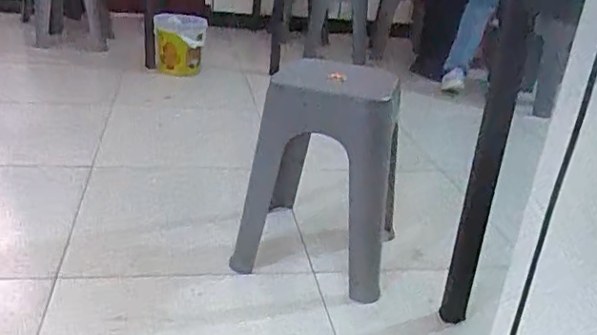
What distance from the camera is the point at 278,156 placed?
144.5 centimetres

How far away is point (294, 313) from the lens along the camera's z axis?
50.57 inches

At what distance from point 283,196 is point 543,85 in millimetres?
777

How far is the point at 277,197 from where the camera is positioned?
163.7 cm

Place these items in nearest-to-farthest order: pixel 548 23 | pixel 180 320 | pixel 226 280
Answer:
pixel 548 23 < pixel 180 320 < pixel 226 280

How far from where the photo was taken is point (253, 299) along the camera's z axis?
1311 mm

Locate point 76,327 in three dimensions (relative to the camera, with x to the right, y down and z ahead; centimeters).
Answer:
(-45.2, 32.8, 119.2)

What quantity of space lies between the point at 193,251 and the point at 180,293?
0.694 ft

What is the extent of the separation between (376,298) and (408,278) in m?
0.152

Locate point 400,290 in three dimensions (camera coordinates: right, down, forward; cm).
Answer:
(24.7, 30.0, 142.1)

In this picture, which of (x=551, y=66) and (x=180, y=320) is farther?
(x=180, y=320)

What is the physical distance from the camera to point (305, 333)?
123.7 centimetres

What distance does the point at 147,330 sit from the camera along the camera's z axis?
3.958ft

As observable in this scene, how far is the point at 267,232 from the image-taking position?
1569mm

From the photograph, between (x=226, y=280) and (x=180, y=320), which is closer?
(x=180, y=320)

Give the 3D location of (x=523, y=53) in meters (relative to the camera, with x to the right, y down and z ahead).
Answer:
(0.420, -0.213, 1.092)

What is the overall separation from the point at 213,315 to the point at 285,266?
0.823 ft

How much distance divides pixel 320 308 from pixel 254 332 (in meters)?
0.188

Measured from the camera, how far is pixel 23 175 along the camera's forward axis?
1544 mm

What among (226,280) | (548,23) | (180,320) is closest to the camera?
(548,23)

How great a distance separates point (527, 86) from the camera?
110.2cm

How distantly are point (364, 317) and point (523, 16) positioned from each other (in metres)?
0.708
